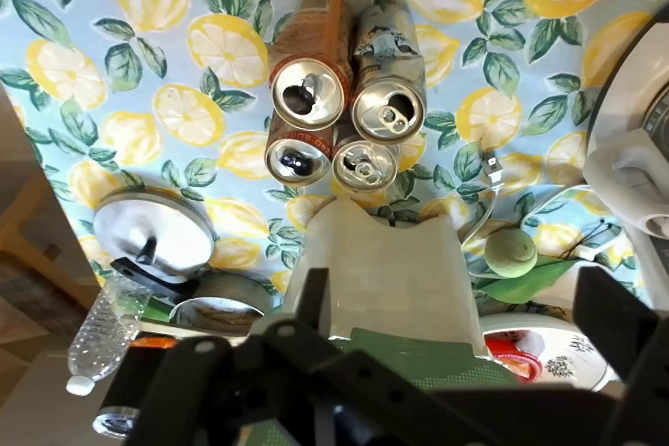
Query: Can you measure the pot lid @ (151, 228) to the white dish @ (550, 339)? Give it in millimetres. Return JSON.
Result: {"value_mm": 639}
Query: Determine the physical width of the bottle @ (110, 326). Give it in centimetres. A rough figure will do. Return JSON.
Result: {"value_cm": 7}
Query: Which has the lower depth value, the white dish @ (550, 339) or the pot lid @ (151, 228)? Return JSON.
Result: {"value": "pot lid"}
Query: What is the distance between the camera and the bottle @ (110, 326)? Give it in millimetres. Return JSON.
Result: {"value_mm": 641}
